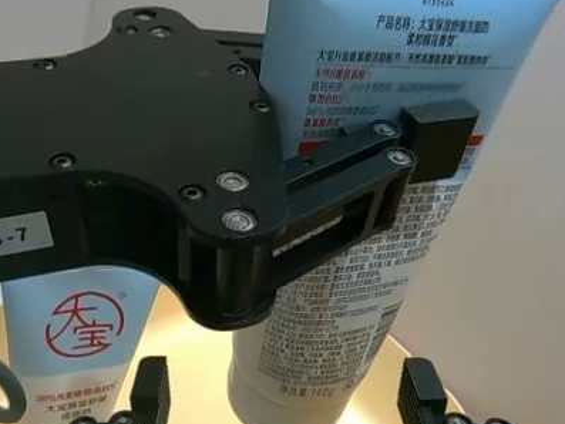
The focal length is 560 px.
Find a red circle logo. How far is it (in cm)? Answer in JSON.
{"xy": [83, 327], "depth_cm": 27.0}
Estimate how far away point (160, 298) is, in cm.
44.7
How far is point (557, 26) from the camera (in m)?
0.306
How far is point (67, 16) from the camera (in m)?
0.623
